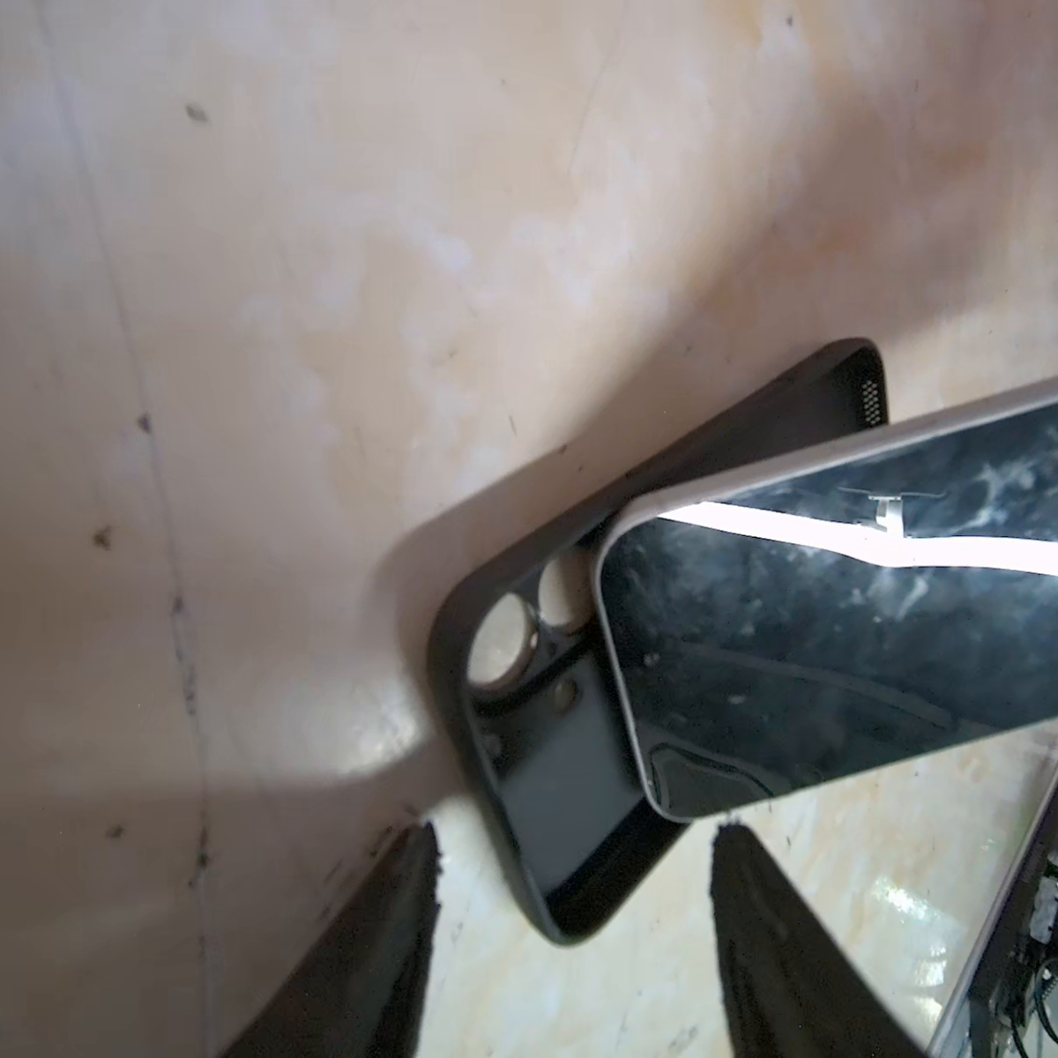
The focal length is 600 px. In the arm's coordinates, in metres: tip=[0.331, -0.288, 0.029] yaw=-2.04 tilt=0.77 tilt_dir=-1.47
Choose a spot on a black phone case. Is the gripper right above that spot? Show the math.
Black phone case: at (583, 839)
Going straight down, the gripper lands at: (517, 825)
Gap right in the image ≈ 0.018 m
Gap up in the image ≈ -0.011 m
Image right, in the arm's axes = (cos(yaw), sin(yaw)) = (cos(-2.04), sin(-2.04)) = (-0.452, -0.892)
Image up, in the arm's axes = (-sin(yaw), cos(yaw)) = (0.892, -0.452)
Move = gap right · image right + gap up · image up = 0.018 · (-0.452, -0.892) + (-0.011) · (0.892, -0.452) = (-0.018, -0.011) m
Goal = tip + move = (0.331, -0.288) + (-0.018, -0.011) = (0.313, -0.299) m
Length of the move = √((-0.018)² + (-0.011)²) = 0.021 m
Lined up (within 0.02 m)? 0.021 ≥ 0.02, so no
